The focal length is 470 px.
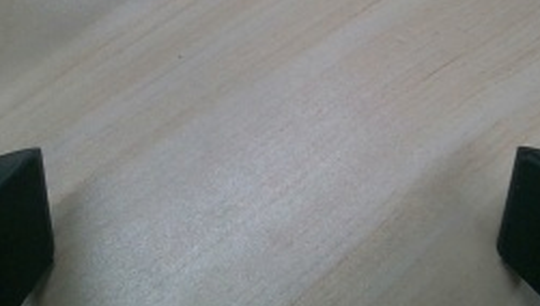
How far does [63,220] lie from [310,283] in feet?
0.21

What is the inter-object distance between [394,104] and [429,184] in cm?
2.5

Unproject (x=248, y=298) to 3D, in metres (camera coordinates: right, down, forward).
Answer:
(-0.006, 0.036, 0.116)

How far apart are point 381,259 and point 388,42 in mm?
68

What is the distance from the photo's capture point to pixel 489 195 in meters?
0.13

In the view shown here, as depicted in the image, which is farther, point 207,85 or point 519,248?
point 207,85

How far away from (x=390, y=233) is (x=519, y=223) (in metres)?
0.03

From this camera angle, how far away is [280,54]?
0.467 ft

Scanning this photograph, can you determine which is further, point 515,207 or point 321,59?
point 321,59

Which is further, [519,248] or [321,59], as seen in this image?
[321,59]

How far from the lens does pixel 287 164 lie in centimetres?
12.9

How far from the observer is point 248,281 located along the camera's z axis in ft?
0.39

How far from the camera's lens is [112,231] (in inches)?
4.69

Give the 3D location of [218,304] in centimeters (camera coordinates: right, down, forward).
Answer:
(-1.3, 3.7, 11.5)

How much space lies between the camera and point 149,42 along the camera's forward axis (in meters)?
0.14

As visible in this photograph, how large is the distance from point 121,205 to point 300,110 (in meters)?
0.06

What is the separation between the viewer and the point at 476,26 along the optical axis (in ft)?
0.51

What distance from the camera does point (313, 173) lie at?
13.1cm

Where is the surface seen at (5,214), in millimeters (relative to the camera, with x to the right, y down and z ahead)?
(-43, 10, 73)

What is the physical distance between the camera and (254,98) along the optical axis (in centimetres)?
13.8

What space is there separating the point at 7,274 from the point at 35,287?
0.063 ft
